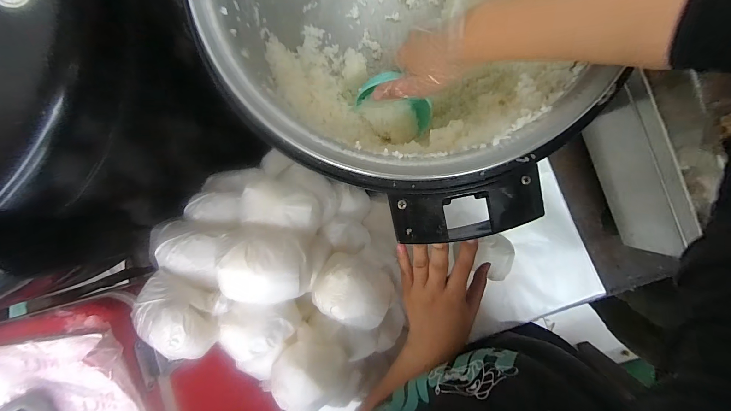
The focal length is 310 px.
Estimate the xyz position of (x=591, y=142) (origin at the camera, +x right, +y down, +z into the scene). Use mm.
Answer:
(350, -98, 477)

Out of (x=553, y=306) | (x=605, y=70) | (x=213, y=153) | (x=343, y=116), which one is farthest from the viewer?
(x=553, y=306)

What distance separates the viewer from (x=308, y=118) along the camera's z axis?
377 millimetres

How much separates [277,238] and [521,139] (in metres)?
0.226

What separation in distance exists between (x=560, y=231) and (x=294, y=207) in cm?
46.2

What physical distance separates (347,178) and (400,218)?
0.180 ft

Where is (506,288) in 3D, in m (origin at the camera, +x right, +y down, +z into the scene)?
(0.245, 0.144, 0.534)

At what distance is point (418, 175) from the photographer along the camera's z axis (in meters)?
0.242

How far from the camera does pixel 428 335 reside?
0.329m

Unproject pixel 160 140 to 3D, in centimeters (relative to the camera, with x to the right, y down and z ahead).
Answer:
(-24.3, -7.7, 36.3)

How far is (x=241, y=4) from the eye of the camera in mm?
293

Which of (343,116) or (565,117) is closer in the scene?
(565,117)

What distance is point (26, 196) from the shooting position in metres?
0.223

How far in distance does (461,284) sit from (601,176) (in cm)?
34.6

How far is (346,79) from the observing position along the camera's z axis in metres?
0.434

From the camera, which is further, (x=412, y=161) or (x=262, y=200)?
(x=262, y=200)

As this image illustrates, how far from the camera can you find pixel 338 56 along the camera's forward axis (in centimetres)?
45.7

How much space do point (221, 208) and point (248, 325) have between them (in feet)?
0.426

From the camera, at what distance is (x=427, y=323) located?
0.329m

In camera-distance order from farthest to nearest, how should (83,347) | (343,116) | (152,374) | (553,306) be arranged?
(553,306)
(343,116)
(152,374)
(83,347)

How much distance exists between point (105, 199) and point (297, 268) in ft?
0.726

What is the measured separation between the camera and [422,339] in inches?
13.16

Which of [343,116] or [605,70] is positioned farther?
[343,116]
